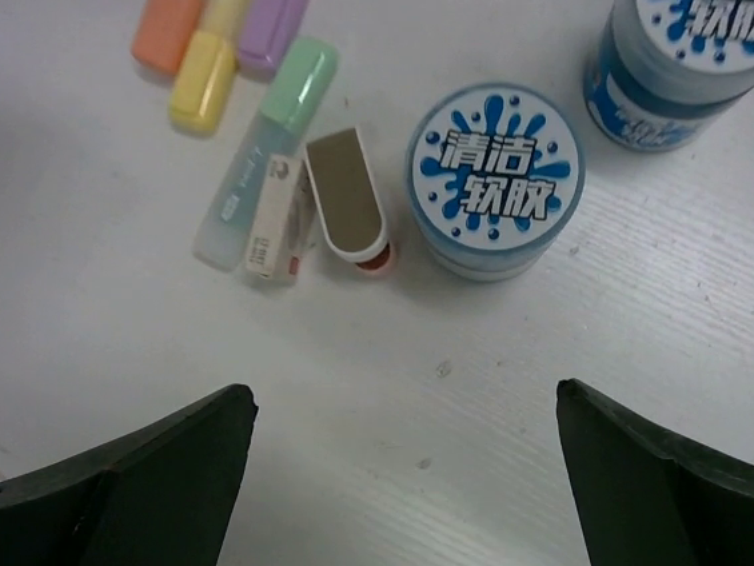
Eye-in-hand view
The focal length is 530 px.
Q: Suppose someone mistakenly exchanged the positions of the green highlighter at (308, 67) and the round blue cleaning-gel jar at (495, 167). Would the green highlighter at (308, 67) end up on the left or right of the round blue cleaning-gel jar from this camera's view?
a. right
b. left
A: a. right
Q: Suppose the image is cut down the middle and the two halves trade places. Would the round blue cleaning-gel jar then sit in the left-hand half?
a. yes
b. no
A: a. yes
